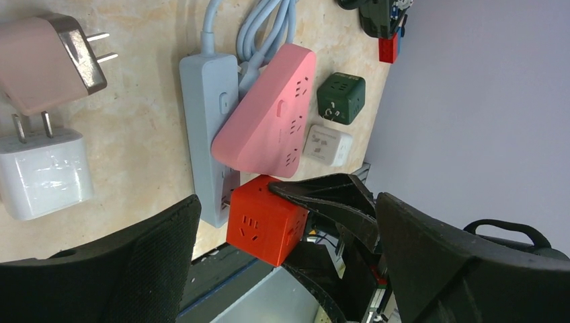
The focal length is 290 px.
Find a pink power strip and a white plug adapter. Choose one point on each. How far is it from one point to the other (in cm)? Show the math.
Pink power strip: at (258, 141), depth ≈ 25.7 cm
White plug adapter: at (329, 141), depth ≈ 45.0 cm
Gap in the image plane ≈ 9.0 cm
Depth gap = 45.0 - 25.7 = 19.3 cm
Straight-line distance = √(gap in the image plane² + depth gap²) = √(9.0² + 19.3²) = 21.3 cm
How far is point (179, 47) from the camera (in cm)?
23.5
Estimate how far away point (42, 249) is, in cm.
20.0
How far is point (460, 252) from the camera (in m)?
0.08
